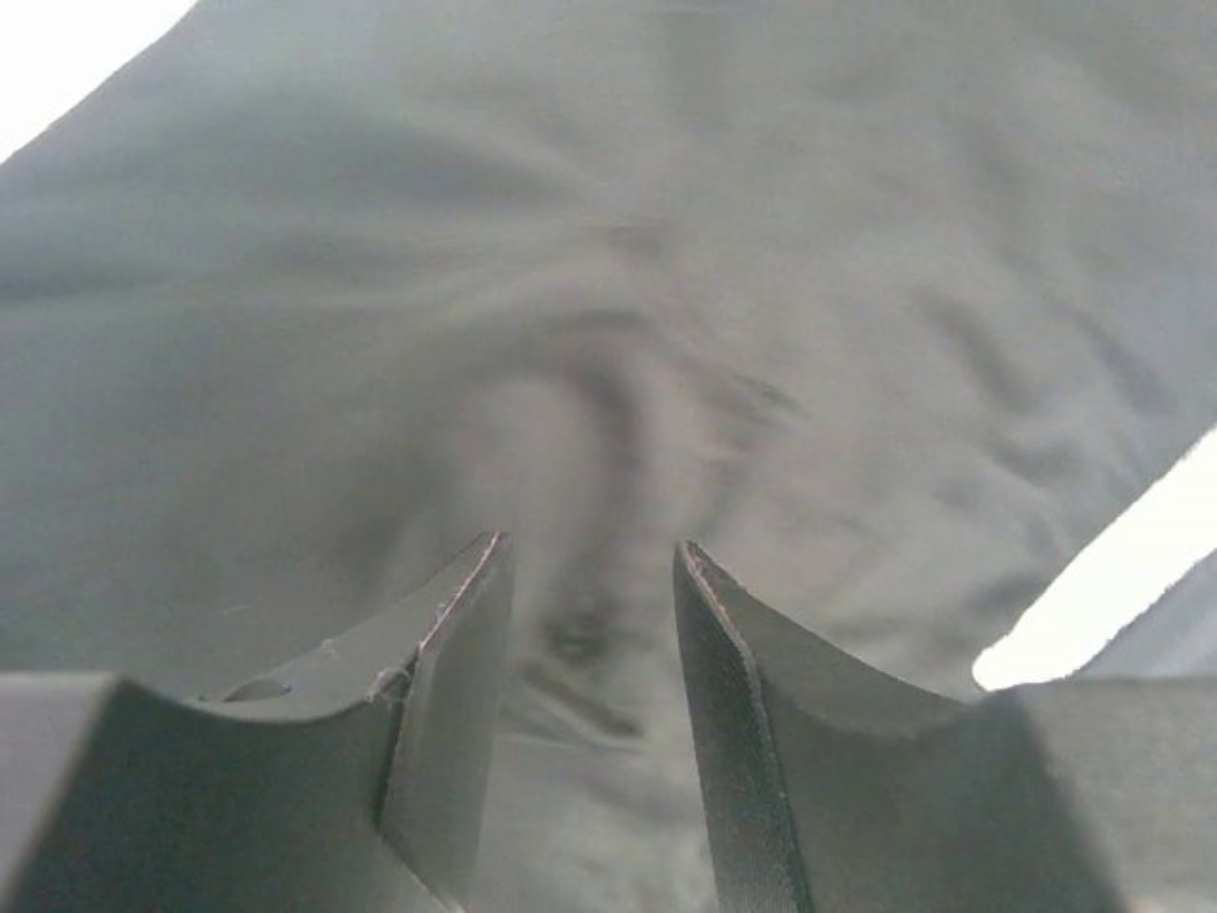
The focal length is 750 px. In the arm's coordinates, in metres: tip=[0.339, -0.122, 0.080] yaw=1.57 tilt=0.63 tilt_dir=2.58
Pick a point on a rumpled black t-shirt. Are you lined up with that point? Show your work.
Rumpled black t-shirt: pixel (666, 284)
Going straight down, the gripper lands at: (505, 452)
Gap right in the image ≈ 0.047 m
Gap up in the image ≈ 0.044 m
Image right, in the arm's axes = (cos(yaw), sin(yaw)) = (cos(1.57), sin(1.57)) = (0.001, 1.000)
Image up, in the arm's axes = (-sin(yaw), cos(yaw)) = (-1.000, 0.001)
Move = gap right × image right + gap up × image up = 0.047 × (0.001, 1.000) + 0.044 × (-1.000, 0.001) = (-0.044, 0.047) m
Target = tip + move = (0.339, -0.122) + (-0.044, 0.047) = (0.295, -0.075) m
Distance to move = √((-0.044)² + 0.047²) = 0.064 m
Lined up (within 0.02 m)? 0.064 ≥ 0.02, so no
